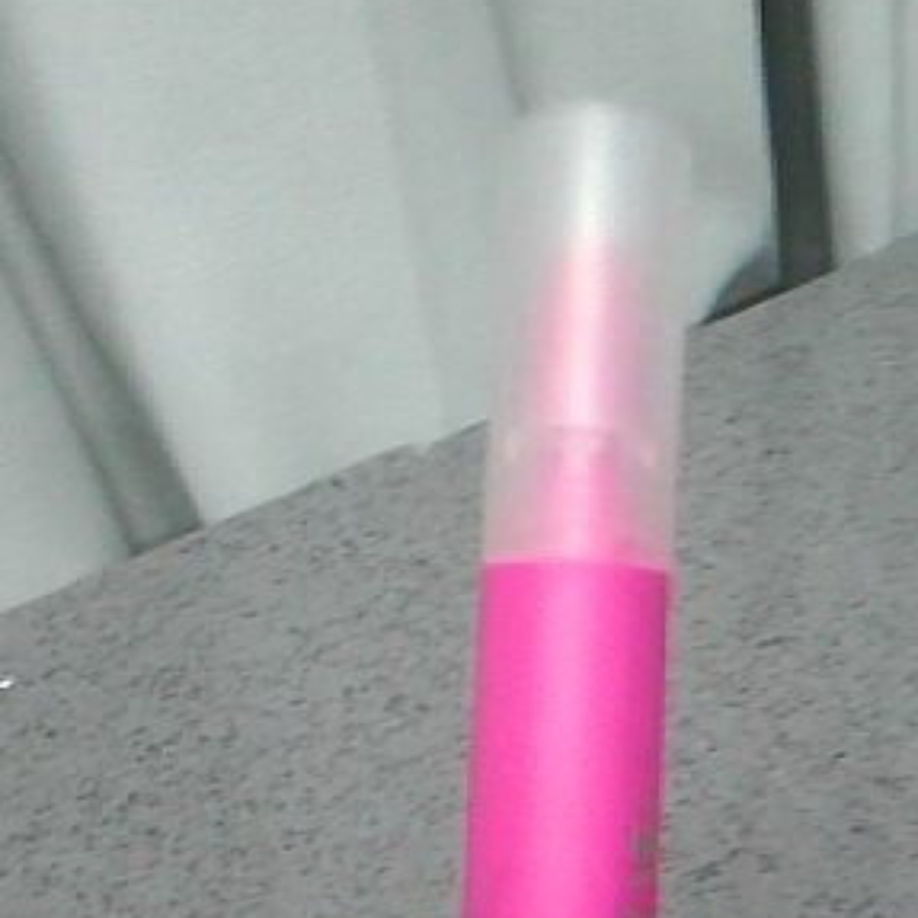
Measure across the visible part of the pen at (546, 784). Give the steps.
Real span ~ 1.3 cm
Edges: (470, 782), (662, 789)
Span in pixels = sqrt((662 - 470)**2 + (789 - 782)**2) = 192 px
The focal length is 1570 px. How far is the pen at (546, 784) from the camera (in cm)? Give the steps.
Depth = focal length * real span / span in pixels = 1570 * 1.3 / 192 = 10.6 cm
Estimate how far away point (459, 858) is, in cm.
34.1
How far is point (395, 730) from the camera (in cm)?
37.2
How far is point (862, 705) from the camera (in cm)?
36.9
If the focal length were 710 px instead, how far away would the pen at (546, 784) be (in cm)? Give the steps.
Depth = focal length * real span / span in pixels = 710 * 1.3 / 192 = 4.8 cm
